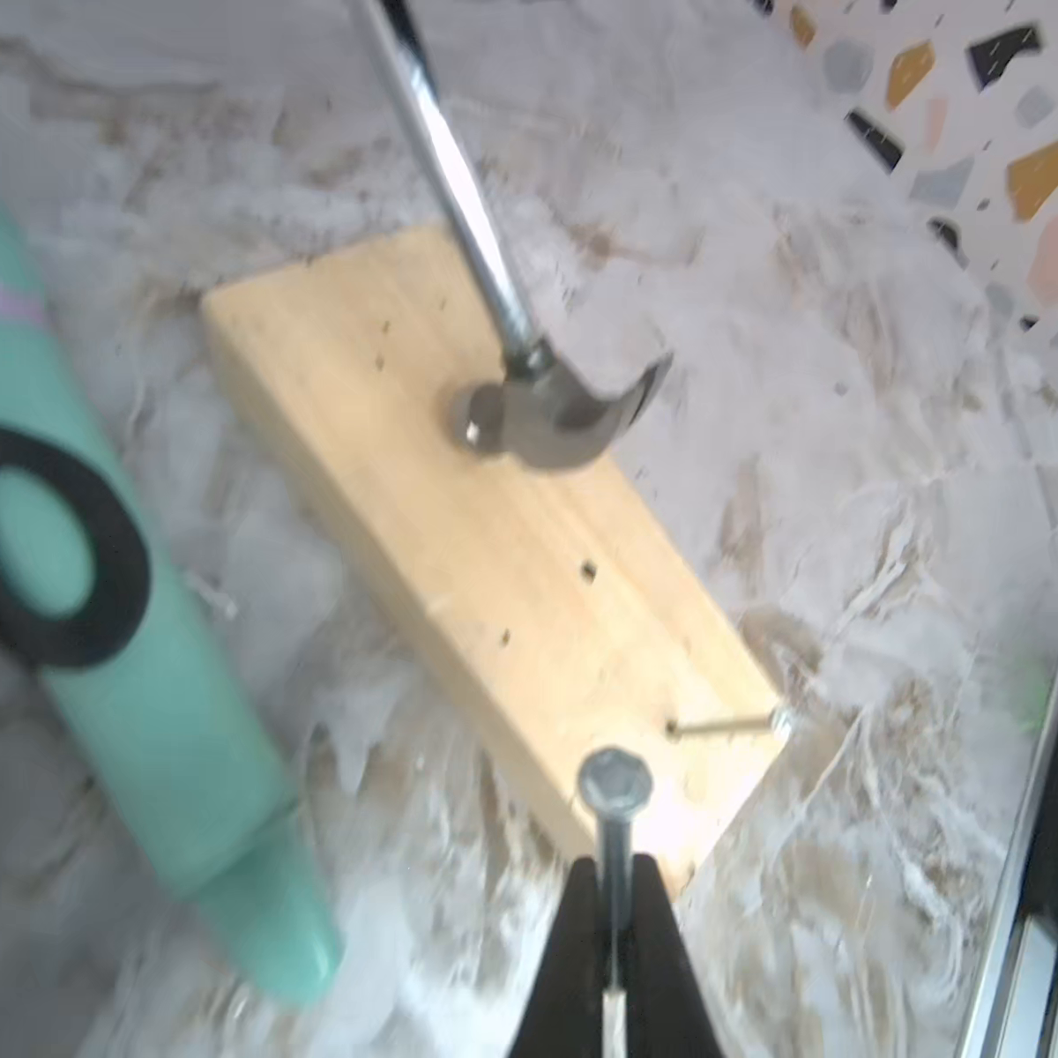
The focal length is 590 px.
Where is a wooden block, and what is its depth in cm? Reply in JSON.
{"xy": [537, 585], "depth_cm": 17.3}
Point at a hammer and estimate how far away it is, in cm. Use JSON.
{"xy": [537, 416], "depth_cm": 14.7}
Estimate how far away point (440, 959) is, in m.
0.169
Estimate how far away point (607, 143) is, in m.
0.304
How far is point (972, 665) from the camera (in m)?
0.308
